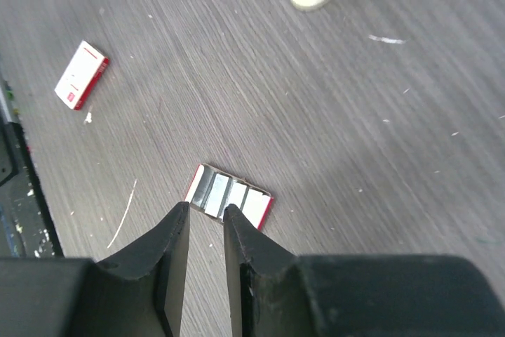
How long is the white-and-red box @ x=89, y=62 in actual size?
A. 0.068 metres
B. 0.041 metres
A.

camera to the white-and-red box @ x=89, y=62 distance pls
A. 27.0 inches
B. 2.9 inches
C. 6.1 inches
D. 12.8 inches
D.

